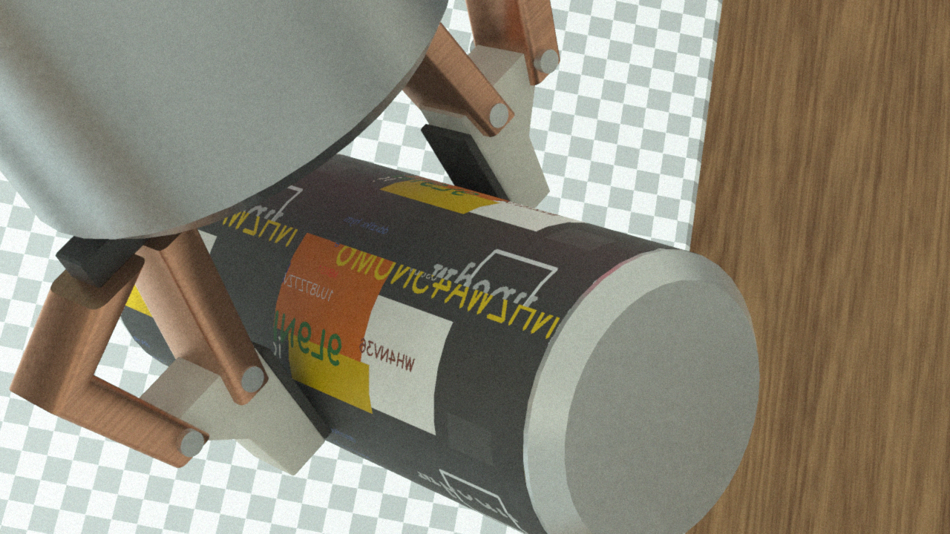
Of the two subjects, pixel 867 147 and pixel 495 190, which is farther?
pixel 867 147

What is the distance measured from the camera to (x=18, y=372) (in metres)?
0.303

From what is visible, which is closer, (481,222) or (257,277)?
(481,222)

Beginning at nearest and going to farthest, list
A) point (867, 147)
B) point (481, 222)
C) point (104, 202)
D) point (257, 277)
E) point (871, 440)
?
point (104, 202) < point (481, 222) < point (257, 277) < point (871, 440) < point (867, 147)

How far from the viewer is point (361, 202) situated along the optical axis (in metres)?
0.333

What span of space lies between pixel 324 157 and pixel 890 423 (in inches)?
46.52

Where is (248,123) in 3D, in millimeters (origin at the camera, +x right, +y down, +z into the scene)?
(-33, -21, 270)

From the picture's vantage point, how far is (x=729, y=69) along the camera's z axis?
1.510 meters

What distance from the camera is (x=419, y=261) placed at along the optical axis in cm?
31.2

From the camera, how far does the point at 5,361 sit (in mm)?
641

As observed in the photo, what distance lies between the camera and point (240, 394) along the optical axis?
314 millimetres

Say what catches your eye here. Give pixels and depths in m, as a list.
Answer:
- can [495, 347]: 0.291 m

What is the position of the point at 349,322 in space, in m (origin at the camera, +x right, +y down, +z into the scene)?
(-0.021, 0.009, 0.317)

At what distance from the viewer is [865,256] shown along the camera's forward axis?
4.779 feet

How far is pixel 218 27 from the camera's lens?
0.261 meters

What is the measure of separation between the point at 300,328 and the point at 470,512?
319mm

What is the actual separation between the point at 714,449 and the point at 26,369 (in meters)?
0.113

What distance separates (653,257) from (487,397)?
0.112 feet
